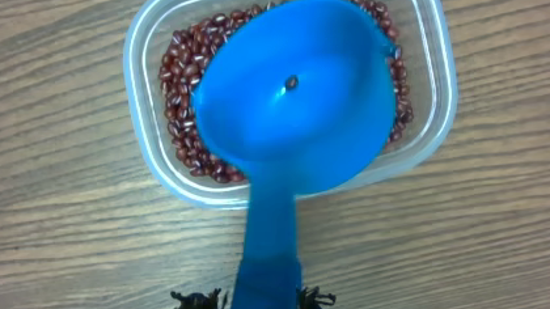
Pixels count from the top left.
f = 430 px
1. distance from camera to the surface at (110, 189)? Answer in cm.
Measured from the camera, the surface at (110, 189) is 28.0 cm away.
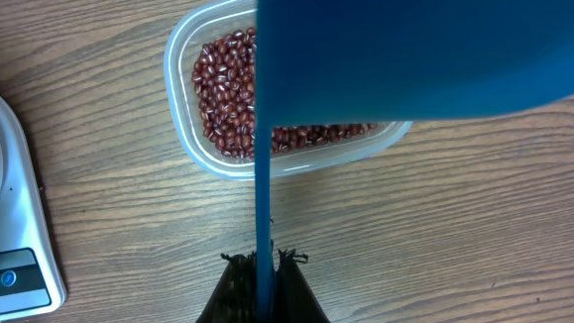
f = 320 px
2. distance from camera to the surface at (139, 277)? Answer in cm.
Measured from the camera, the surface at (139, 277) is 28.5 cm away.
